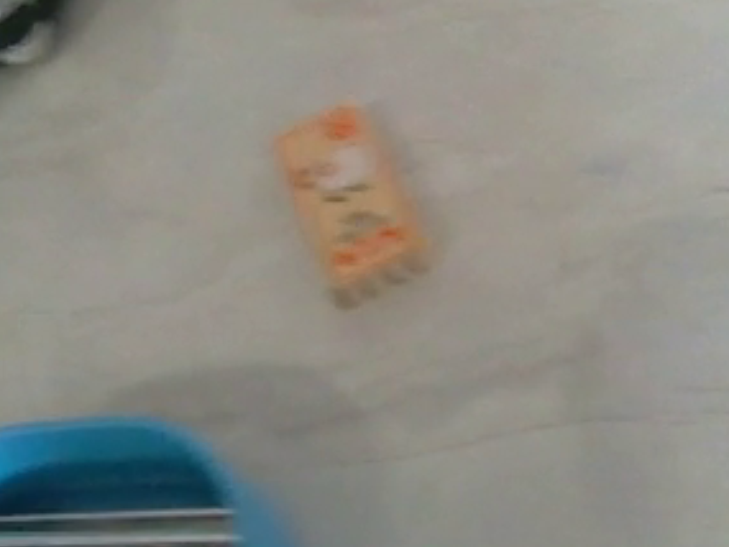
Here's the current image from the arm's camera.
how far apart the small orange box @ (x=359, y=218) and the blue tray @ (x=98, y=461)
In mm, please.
approximately 94 millimetres
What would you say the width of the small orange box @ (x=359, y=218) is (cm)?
approximately 3.0 centimetres
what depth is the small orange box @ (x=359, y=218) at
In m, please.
approximately 0.283 metres
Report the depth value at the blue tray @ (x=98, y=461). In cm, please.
approximately 24.5 centimetres
